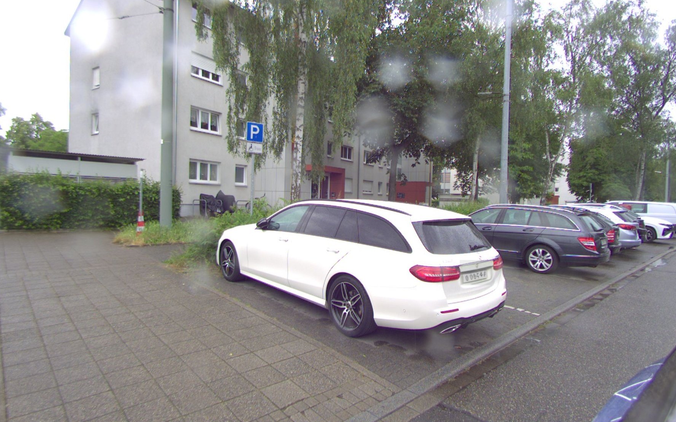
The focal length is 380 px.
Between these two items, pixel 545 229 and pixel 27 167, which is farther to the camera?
pixel 27 167

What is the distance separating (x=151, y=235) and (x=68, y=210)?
12.7 feet

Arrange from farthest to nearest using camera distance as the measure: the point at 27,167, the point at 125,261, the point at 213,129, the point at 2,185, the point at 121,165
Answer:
the point at 213,129 → the point at 121,165 → the point at 27,167 → the point at 2,185 → the point at 125,261

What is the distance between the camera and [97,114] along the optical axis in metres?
21.9

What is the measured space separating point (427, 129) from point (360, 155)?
1007 cm

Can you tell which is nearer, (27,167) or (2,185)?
(2,185)

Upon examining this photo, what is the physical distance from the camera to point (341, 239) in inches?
178

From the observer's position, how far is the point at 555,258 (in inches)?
329

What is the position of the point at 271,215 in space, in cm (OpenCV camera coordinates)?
(-102, 7, 578)

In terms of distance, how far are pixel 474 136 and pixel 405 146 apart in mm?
6014

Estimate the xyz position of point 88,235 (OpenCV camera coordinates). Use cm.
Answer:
(-716, 67, 1057)

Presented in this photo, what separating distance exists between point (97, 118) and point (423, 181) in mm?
28669

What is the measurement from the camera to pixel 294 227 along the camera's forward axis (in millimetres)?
5208

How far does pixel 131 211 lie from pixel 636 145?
125 ft

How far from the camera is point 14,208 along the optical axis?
10369mm

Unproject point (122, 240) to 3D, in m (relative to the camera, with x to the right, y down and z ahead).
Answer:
(-5.44, 0.73, 9.33)

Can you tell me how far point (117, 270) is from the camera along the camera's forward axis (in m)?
6.49

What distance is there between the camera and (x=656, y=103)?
31473 millimetres

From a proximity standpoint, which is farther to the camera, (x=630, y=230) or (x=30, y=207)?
(x=630, y=230)

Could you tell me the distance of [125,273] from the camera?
250 inches

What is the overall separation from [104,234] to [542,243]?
11520mm

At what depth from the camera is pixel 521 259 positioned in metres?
8.90

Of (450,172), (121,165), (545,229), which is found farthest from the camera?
(450,172)
